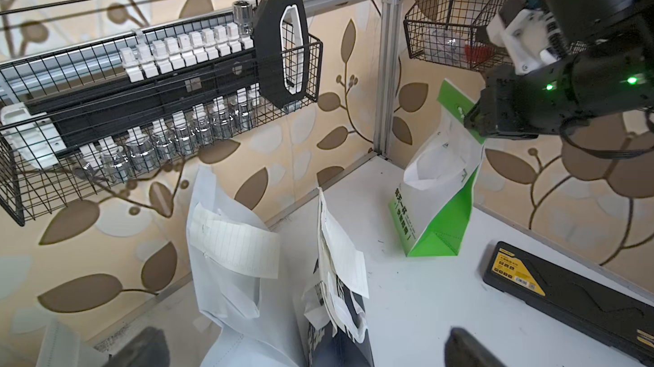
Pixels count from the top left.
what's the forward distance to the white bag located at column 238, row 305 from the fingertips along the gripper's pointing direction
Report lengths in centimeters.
To be level with the white bag located at column 238, row 305, the gripper must still advance 19.0 centimeters.
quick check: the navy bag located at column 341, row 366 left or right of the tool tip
To bring the tool in line with the navy bag located at column 341, row 366, nudge it right.
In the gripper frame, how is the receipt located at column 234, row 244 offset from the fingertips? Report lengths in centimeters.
Using the gripper's own axes, the move from the fingertips to the receipt located at column 234, row 244 is 9.9 centimeters to the left, 18.9 centimeters down and 27.5 centimeters forward.
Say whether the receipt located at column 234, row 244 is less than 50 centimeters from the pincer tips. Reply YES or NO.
YES
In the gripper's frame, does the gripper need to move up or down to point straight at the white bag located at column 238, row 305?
To aim directly at the white bag located at column 238, row 305, the end effector must shift, in its own frame, down.
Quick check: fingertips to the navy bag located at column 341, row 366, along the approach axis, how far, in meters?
Looking down the gripper's axis, the fingertips are behind the navy bag located at column 341, row 366 by 0.184 meters.
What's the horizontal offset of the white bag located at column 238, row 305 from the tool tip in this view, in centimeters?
In the left-right direction, the white bag located at column 238, row 305 is displaced from the claw by 7.8 centimeters to the left.
